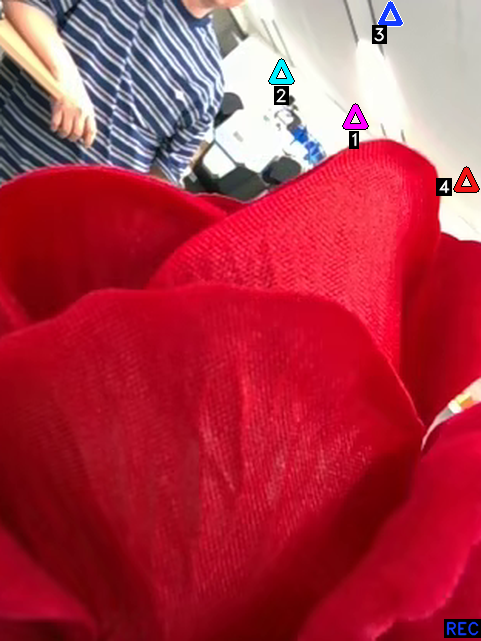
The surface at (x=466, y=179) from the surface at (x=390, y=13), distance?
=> 141 centimeters
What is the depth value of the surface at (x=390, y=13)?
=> 406 centimeters
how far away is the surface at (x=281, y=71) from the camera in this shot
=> 588 centimeters
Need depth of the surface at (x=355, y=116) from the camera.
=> 571 centimeters
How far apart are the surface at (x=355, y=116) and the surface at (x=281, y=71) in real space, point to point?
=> 87 centimeters
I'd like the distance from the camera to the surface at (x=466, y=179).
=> 474 centimeters
